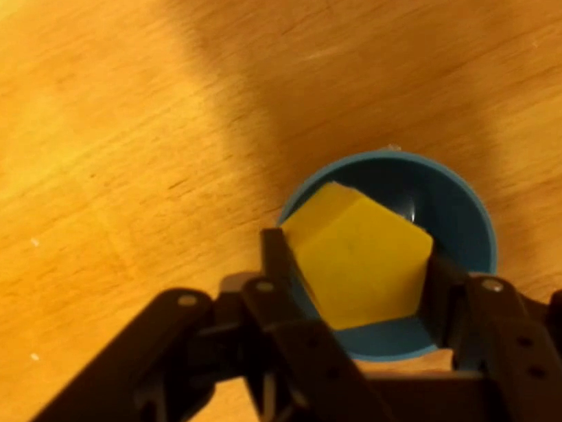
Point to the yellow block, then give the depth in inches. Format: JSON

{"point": [370, 267], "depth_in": 5.9}

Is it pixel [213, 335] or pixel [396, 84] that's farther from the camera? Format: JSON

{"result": "pixel [396, 84]"}

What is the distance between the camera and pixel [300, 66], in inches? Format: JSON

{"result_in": 10.2}

